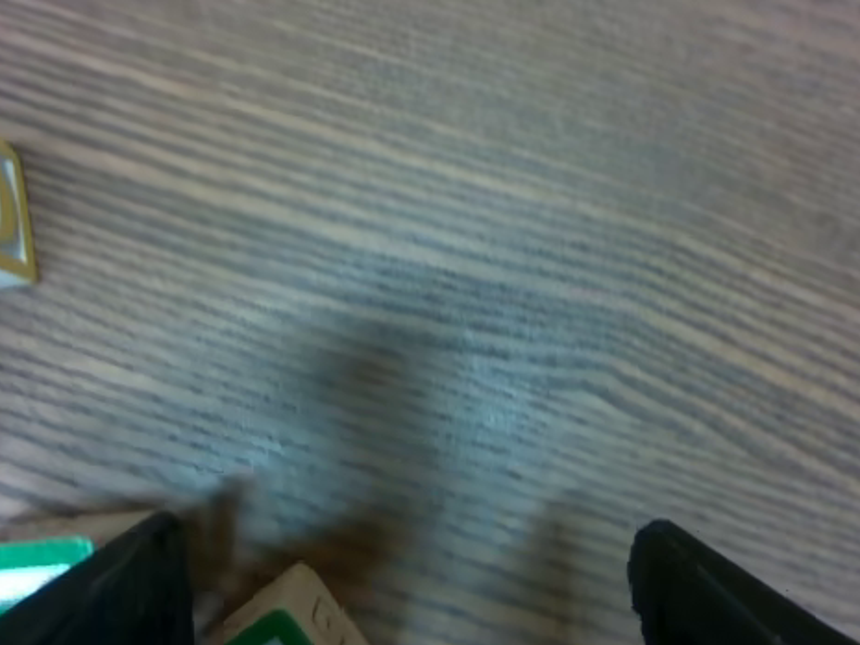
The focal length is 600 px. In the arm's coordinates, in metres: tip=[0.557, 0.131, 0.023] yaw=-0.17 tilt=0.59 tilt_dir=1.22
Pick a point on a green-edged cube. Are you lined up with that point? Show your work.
Green-edged cube: pixel (280, 636)
Spot straight below the gripper: (409, 521)
Gap right in the picture ≈ -0.021 m
Gap up in the picture ≈ -0.012 m
Picture right, in the arm's axes = (cos(yaw), sin(yaw)) = (cos(-0.17), sin(-0.17)) = (0.986, -0.169)
Picture up, in the arm's axes = (-sin(yaw), cos(yaw)) = (0.169, 0.986)
Move = gap right * picture right + gap up * picture up = -0.021 * (0.986, -0.169) + (-0.012) * (0.169, 0.986) = (-0.023, -0.008) m
New position = tip + move = (0.557, 0.131) + (-0.023, -0.008) = (0.534, 0.123) m
Distance to move = sqrt((-0.023)^2 + (-0.008)^2) = 0.024 m
Lined up (within 0.02 m)? 0.024 >= 0.02, so no
